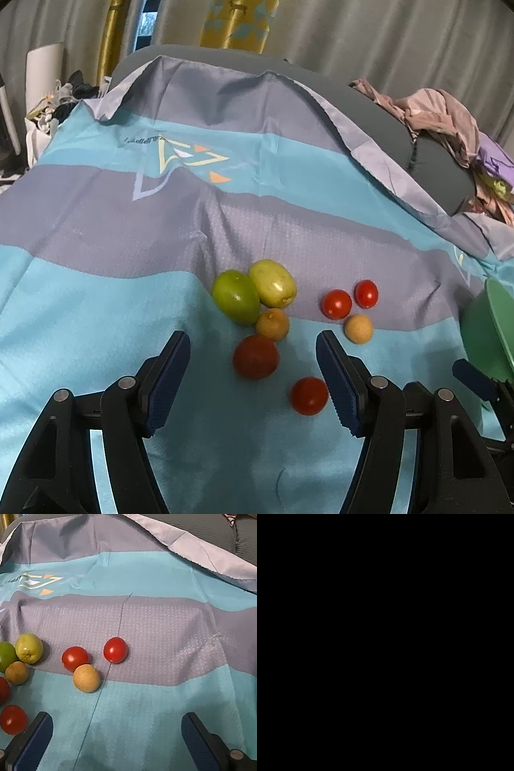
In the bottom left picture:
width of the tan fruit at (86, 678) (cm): 2.9
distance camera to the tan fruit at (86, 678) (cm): 18.2
